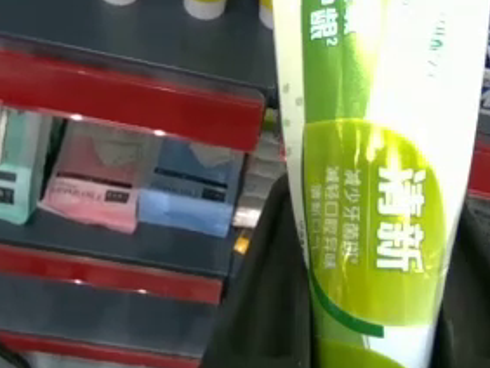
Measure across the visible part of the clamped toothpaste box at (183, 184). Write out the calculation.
True size ≈ 11.2 cm
Edge pixels: (150, 178), (235, 195)
Size in pixels = √((235 - 150)² + (195 - 178)²) = 87 px
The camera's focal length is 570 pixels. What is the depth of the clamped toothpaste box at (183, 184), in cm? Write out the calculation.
Depth = focal length × true size / size in pixels = 570 × 11.2 / 87 = 73.4 cm
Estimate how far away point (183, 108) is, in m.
0.367
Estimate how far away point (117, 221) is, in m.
0.734
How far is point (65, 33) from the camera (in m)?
0.353
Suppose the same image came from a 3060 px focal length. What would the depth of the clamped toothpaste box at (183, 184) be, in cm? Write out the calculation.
Depth = focal length × true size / size in pixels = 3060 × 11.2 / 87 = 393.9 cm
